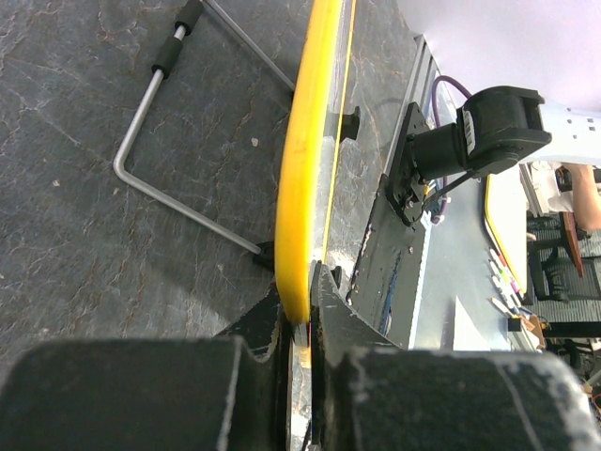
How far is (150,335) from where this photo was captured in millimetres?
186

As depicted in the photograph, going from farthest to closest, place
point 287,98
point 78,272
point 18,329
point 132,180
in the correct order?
point 287,98 → point 132,180 → point 78,272 → point 18,329

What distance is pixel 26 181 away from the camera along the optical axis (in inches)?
6.13

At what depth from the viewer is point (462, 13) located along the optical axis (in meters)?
0.617

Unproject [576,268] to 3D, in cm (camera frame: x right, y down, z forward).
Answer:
(179.1, 27.8, 241.8)

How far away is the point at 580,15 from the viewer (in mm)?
580

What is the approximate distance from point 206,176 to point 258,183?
1.76 inches

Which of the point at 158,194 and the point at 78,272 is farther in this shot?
the point at 158,194

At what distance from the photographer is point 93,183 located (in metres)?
0.177

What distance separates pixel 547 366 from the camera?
31 millimetres

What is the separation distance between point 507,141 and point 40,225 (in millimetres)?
399

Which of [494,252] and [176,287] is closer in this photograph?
[176,287]

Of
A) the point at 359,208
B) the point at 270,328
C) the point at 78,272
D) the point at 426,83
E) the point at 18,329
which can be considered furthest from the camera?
the point at 426,83

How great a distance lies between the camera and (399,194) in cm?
43.0

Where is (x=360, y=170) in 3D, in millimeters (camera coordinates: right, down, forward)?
(56, -58, 386)

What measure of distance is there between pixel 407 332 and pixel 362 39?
350mm

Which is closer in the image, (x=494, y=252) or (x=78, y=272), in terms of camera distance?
(x=78, y=272)

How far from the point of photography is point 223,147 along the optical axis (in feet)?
0.803

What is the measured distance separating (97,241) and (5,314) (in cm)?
4.5

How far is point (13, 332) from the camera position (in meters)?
0.144

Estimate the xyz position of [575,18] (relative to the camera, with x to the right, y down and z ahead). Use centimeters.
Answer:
(43.1, -33.3, 58.5)

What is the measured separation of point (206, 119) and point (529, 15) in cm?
62.4

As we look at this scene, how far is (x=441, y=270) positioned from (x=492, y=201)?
33.9 centimetres
